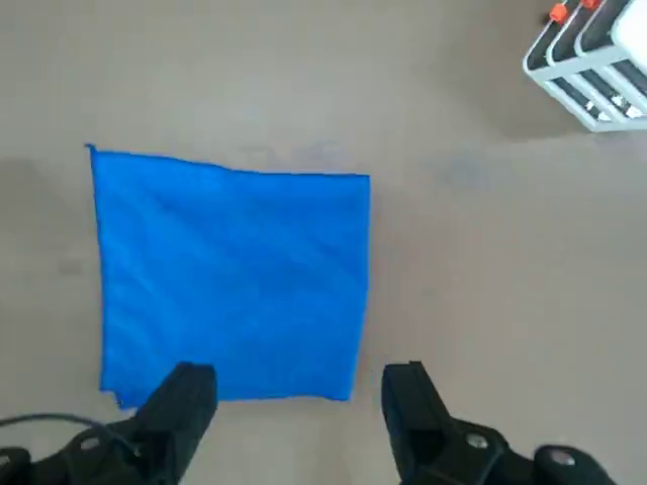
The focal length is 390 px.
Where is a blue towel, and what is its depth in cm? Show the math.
Pixel: (235, 270)
Edges: (102, 277), (367, 277)
Apparent size = 367 - 102 = 265 px
Physical size ≈ 37.1 cm
Distance from the camera = focal length * physical size / apparent size = 390 * 37.1 / 265 = 54.6 cm
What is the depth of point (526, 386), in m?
0.674
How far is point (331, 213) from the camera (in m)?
0.551
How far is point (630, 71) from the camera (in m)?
0.431
